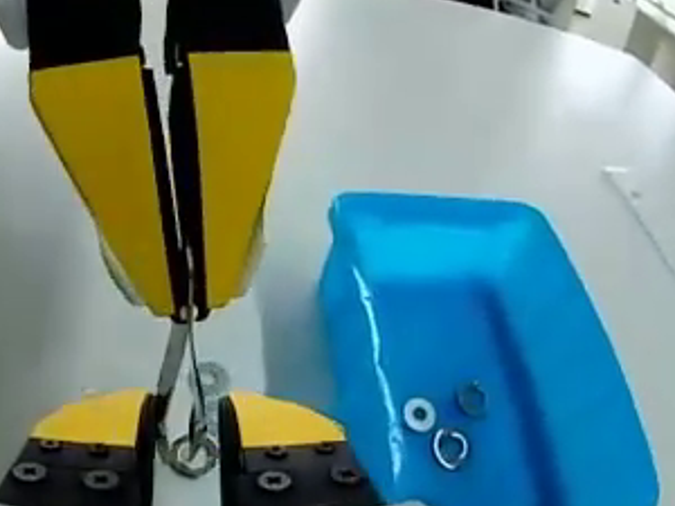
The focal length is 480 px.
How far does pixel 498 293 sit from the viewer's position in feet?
0.84

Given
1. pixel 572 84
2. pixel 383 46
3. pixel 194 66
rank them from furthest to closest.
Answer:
pixel 572 84 → pixel 383 46 → pixel 194 66

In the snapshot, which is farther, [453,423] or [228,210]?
[453,423]

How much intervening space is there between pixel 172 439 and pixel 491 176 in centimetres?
28.6

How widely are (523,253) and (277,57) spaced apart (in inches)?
7.83

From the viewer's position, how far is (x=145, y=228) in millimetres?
74

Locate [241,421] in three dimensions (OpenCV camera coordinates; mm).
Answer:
(-19, 37, 97)

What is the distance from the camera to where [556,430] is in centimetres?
20.1

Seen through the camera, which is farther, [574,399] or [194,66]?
[574,399]

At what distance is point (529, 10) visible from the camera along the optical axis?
182.6cm

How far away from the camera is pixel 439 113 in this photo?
399 mm

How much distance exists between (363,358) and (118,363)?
0.10 metres

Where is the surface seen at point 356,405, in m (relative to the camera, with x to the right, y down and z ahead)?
(0.010, 0.056, 0.170)

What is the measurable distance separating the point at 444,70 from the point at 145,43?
30.4 cm

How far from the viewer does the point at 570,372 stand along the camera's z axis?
0.667ft

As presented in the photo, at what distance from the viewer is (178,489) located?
0.15 m

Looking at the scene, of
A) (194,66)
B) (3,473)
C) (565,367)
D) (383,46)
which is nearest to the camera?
(194,66)

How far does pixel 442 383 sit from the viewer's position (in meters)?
0.21

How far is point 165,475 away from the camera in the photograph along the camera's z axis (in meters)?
0.15

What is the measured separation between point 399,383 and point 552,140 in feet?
1.07

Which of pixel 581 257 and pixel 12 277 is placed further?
pixel 581 257

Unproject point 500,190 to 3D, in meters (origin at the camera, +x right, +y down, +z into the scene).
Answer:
(0.124, -0.042, 0.340)

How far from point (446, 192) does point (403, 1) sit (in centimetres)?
45.2
